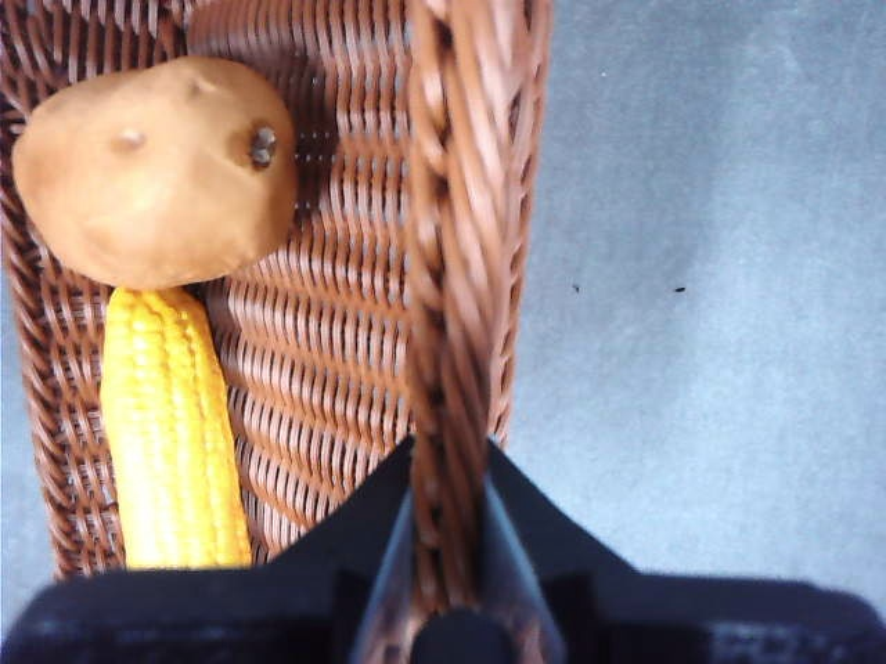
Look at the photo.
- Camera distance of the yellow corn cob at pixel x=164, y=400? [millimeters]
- 214 mm.
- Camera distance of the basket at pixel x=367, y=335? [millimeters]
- 187 mm.
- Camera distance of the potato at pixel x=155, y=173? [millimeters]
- 160 mm.
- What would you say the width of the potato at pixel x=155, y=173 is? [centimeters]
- 7.4 cm.
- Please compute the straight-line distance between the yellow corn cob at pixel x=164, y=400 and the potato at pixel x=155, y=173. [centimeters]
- 8.7 cm.
